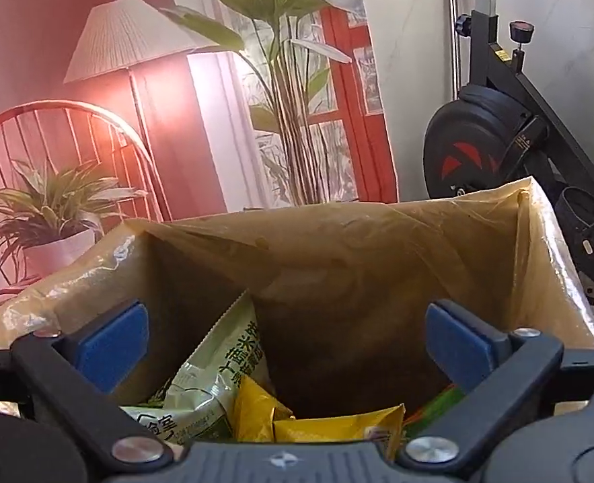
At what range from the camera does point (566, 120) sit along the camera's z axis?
3.930 feet

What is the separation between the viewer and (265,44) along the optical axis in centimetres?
88.5

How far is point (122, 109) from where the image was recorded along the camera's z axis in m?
0.816

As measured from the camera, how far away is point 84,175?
0.827 m

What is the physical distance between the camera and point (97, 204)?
85.5cm

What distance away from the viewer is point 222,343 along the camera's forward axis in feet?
1.094

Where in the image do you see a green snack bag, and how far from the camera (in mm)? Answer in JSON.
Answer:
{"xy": [214, 378], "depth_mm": 311}

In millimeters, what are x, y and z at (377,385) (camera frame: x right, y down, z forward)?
(59, 107, 357)

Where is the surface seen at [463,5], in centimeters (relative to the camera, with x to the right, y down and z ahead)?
(51.3, -70.2, 134.1)

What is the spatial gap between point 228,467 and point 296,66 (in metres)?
0.944

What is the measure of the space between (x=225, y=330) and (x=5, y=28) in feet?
2.244

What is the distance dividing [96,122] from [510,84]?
854 millimetres

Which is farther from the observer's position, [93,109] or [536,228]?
[93,109]

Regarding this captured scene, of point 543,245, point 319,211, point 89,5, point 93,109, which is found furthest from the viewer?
point 93,109

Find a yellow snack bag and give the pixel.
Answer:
(328, 425)

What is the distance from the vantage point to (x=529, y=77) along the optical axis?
1259mm

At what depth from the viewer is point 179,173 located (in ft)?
2.967

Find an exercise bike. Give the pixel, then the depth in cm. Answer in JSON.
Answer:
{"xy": [570, 141], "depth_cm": 91.1}

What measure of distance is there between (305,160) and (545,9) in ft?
2.550

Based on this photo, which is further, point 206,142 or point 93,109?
point 206,142
